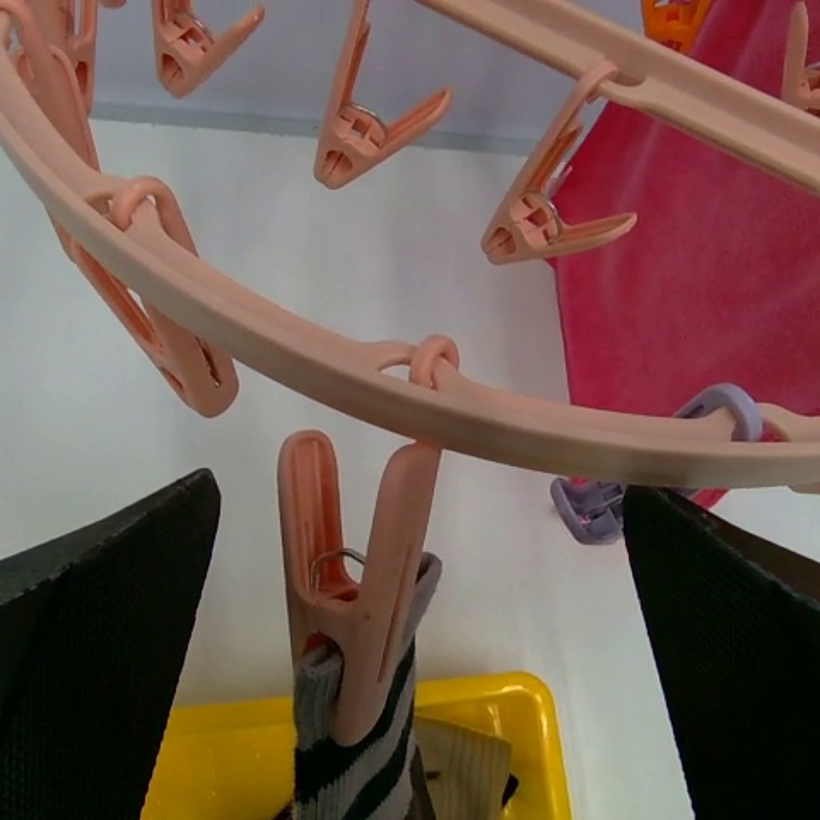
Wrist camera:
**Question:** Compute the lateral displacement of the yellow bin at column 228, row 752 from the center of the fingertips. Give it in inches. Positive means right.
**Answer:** -4.4

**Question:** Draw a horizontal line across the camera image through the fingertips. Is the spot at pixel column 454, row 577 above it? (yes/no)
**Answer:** No.

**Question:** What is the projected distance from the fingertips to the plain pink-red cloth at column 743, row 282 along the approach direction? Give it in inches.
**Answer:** 7.9

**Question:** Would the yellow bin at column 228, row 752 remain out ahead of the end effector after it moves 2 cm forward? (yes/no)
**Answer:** No.

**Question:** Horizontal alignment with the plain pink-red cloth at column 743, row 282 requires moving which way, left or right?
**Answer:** right

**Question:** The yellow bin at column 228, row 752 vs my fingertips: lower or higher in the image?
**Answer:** Lower.

